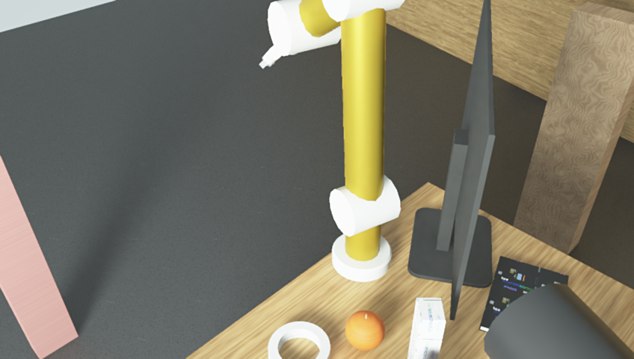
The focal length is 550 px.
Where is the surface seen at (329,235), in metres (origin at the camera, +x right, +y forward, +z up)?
(0.054, 2.417, -0.243)

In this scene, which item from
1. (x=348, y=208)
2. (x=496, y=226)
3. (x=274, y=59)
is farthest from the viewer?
(x=496, y=226)

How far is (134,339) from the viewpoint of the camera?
6.538 ft

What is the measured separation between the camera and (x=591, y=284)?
1114 millimetres

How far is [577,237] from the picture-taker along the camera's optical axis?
7.535ft

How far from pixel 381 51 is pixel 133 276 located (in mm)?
1696

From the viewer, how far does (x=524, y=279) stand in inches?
43.72

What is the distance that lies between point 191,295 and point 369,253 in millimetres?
1233

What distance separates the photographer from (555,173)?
2166 millimetres

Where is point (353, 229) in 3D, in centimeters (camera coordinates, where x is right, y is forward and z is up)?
(6.8, 103.6, -9.4)

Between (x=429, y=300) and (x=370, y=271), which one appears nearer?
(x=429, y=300)

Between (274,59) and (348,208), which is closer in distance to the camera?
(348,208)

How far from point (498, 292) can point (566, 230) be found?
1.334 m

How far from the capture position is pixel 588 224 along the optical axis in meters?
2.460

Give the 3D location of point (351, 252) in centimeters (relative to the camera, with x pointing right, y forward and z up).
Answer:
(6.9, 112.0, -14.7)

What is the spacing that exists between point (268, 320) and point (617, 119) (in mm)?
1492

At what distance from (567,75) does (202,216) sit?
160.4 centimetres

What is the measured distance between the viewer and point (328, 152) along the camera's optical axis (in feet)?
9.572

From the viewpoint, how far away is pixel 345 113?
0.955 meters

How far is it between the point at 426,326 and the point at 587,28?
4.768ft

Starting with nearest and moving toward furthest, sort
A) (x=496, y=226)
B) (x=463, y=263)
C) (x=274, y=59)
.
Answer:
(x=463, y=263) → (x=274, y=59) → (x=496, y=226)

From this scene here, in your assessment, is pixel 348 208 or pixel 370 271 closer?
pixel 348 208

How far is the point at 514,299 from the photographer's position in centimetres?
107.0
